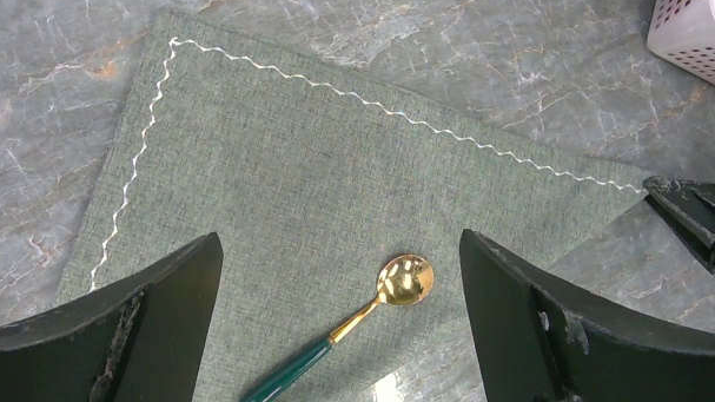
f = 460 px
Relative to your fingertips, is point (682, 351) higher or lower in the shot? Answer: Point (682, 351) is lower in the shot.
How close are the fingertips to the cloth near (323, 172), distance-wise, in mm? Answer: It measures 236 millimeters.
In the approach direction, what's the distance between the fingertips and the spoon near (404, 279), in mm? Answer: Still 105 millimeters.
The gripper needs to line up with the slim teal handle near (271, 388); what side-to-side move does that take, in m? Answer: Maybe 0.05 meters to the left.
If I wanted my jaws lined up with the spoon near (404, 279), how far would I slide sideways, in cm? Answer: Probably 5 centimeters to the right.
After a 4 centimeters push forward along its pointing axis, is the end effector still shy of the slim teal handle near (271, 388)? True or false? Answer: false
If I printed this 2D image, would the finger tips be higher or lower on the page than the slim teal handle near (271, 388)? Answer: The finger tips are higher in the 2D image.
